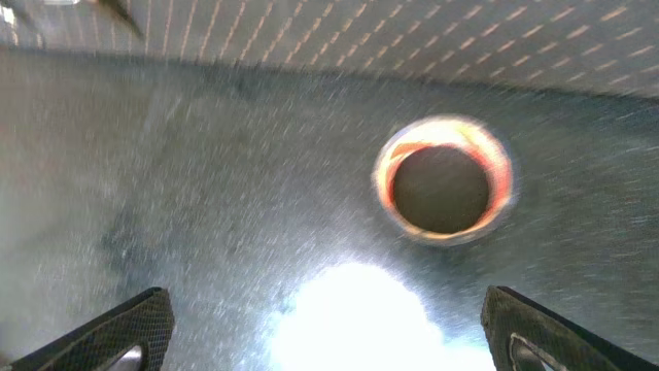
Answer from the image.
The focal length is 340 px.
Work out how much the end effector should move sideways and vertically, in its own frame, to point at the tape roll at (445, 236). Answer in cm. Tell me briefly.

Go 8.6 cm to the right and 7.9 cm down.

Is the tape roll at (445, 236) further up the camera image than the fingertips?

Yes.

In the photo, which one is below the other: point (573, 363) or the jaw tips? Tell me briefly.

Point (573, 363) appears below the jaw tips in the photo.

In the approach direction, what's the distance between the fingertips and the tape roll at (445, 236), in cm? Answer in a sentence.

Moving straight along its axis, the tool tip reaches the level of the tape roll at (445, 236) after 13.7 cm.

